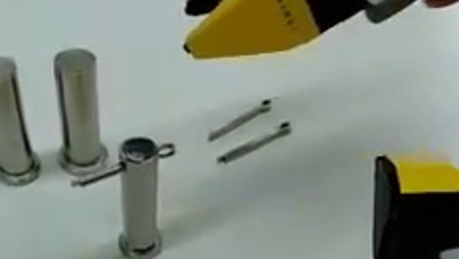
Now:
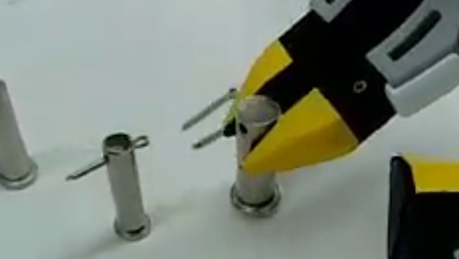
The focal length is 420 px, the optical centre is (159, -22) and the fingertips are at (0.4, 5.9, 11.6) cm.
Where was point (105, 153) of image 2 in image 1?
[122, 159]
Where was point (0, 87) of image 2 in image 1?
[8, 69]
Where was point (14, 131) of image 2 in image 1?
[18, 121]
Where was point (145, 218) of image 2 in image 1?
[156, 235]
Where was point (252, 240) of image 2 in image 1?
out of view
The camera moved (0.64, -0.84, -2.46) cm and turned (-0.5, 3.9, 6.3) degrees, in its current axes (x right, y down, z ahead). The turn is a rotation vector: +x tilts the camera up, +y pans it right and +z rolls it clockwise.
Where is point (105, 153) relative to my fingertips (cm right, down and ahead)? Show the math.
In image 1: (122, 159)
Lens distortion: too large to triangulate
Estimated depth ≈ 15.7 cm
Right of the camera ≈ -2.1 cm
Down from the camera ≈ 7.0 cm
Offset = (right, down, depth) − fingertips = (-2.1, 7.0, 15.7) − (0.4, 5.9, 11.6) = (-2.5, 1.1, 4.1) cm
If I closed now, would that point be between the fingertips? no
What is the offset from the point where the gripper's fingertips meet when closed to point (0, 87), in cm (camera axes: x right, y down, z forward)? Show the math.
In image 1: (8, 69)
Lens distortion: too large to triangulate
Estimated depth ≈ 19.4 cm
Right of the camera ≈ -7.9 cm
Down from the camera ≈ 5.5 cm
Offset = (right, down, depth) − fingertips = (-7.9, 5.5, 19.4) − (0.4, 5.9, 11.6) = (-8.3, -0.4, 7.8) cm
If I closed now, would that point be between the fingertips? no
